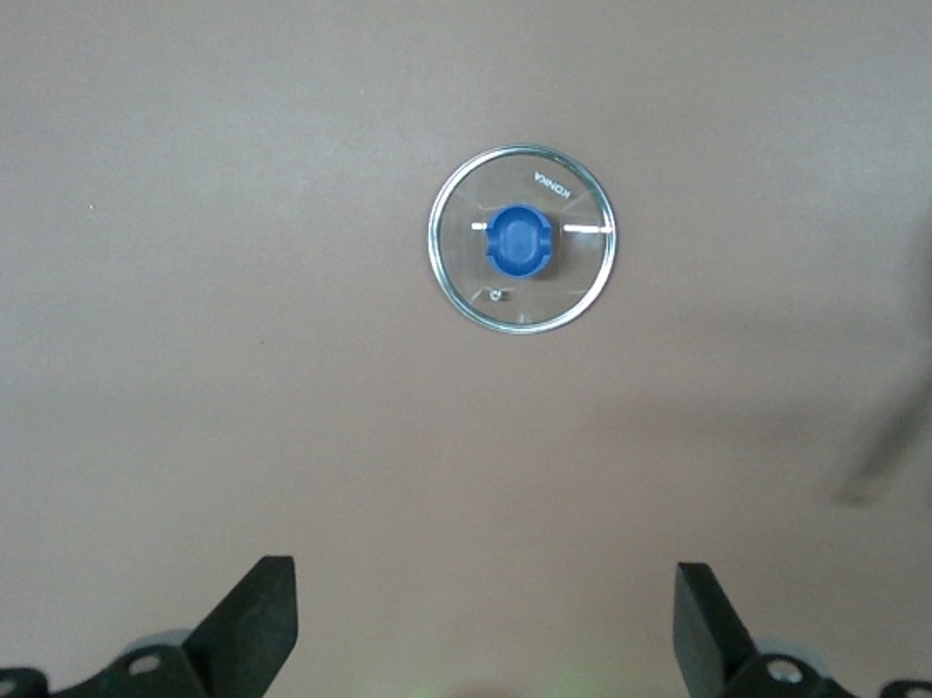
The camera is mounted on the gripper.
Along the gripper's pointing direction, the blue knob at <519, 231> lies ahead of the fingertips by 39.0 cm.
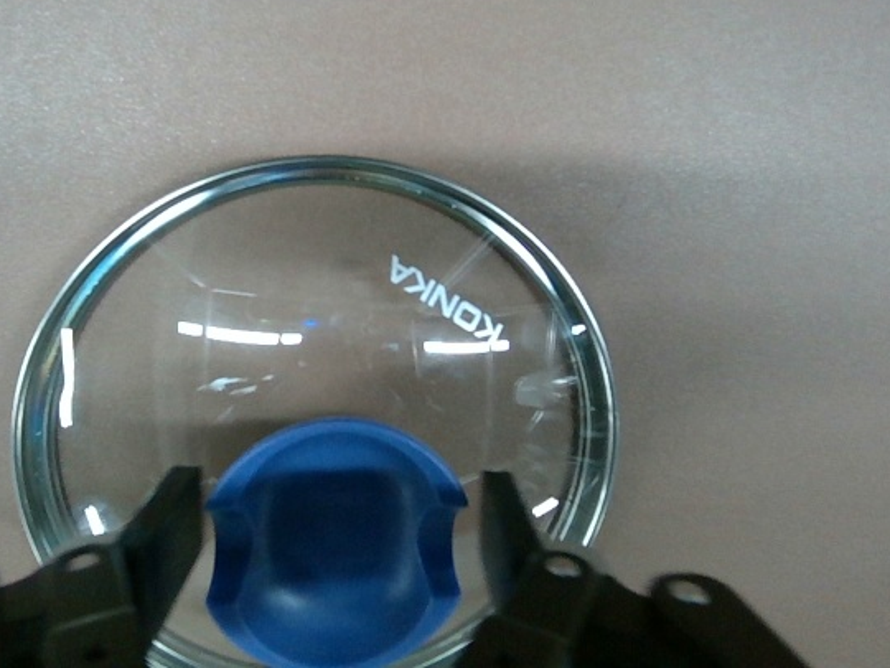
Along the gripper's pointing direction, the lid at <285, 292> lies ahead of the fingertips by 2.1 cm.
